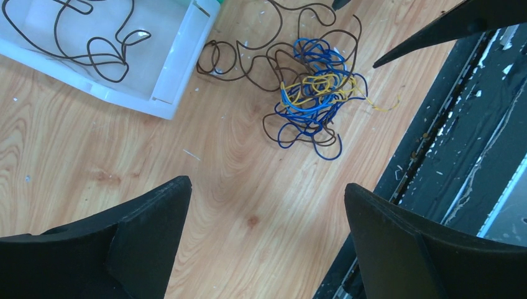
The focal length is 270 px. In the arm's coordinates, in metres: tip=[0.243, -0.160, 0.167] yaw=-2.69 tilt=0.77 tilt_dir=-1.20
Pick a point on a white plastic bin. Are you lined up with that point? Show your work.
White plastic bin: at (158, 18)
Spot straight below the gripper: (259, 154)
Offset right in the image ≈ -0.104 m
Offset up in the image ≈ 0.139 m
Image right, in the arm's axes = (cos(yaw), sin(yaw)) = (cos(-2.69), sin(-2.69)) = (-0.900, -0.436)
Image up, in the arm's axes = (-sin(yaw), cos(yaw)) = (0.436, -0.900)
Move = offset right * image right + offset up * image up = -0.104 * (-0.900, -0.436) + 0.139 * (0.436, -0.900) = (0.154, -0.080) m
New position = tip + move = (0.243, -0.160) + (0.154, -0.080) = (0.397, -0.240) m
Distance to move = sqrt(0.154^2 + (-0.080)^2) = 0.174 m
Lined up (within 0.02 m)? 0.174 >= 0.02, so no
